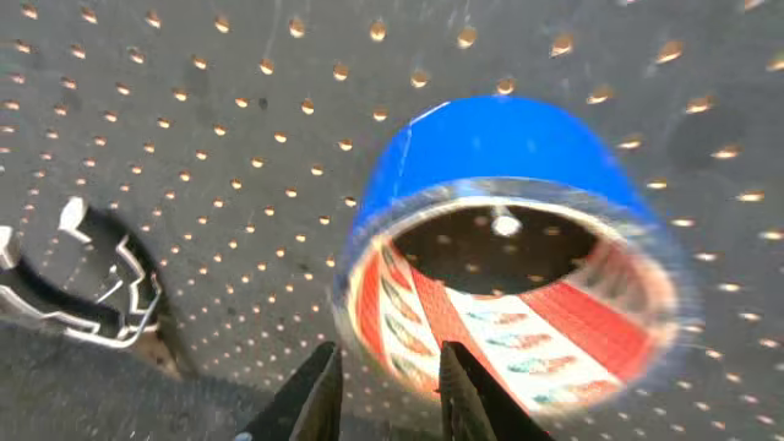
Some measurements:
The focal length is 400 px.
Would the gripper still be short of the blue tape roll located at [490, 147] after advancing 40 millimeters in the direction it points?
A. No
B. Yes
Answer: A
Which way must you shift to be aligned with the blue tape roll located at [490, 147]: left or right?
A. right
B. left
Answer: A
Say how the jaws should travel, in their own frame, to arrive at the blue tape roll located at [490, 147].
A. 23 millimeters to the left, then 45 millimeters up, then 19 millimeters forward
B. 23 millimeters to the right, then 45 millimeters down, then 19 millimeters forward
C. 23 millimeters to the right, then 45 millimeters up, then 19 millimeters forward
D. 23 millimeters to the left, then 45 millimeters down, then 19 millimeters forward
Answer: C
